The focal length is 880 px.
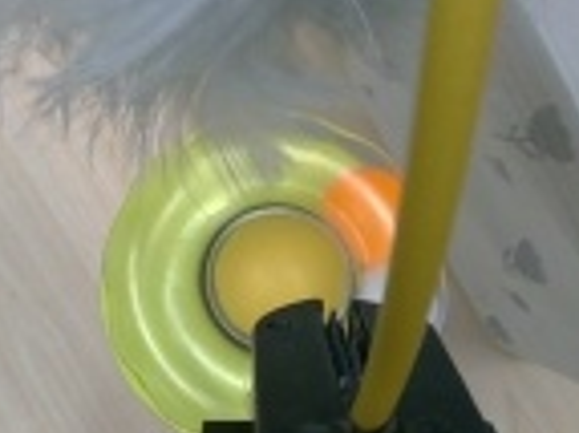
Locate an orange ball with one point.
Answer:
(366,212)

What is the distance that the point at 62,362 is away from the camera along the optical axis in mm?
432

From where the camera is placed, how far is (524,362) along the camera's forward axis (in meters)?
0.45

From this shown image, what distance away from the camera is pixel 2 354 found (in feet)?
1.41

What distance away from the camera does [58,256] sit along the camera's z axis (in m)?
0.43

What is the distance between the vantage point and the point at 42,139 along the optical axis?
434 mm

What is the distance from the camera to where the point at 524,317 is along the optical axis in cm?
37.9

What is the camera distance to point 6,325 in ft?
1.41
